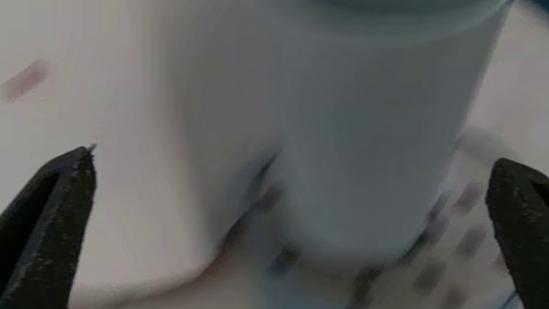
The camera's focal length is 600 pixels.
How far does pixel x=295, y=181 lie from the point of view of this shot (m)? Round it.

Looks like 0.22 metres.

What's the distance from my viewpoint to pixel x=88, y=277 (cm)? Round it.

Pixel x=88, y=277 sits about 26 centimetres away.

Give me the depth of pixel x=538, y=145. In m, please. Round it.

0.35 metres, roughly.

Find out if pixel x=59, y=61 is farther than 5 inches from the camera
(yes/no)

Yes.

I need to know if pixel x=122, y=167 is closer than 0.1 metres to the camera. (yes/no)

No.

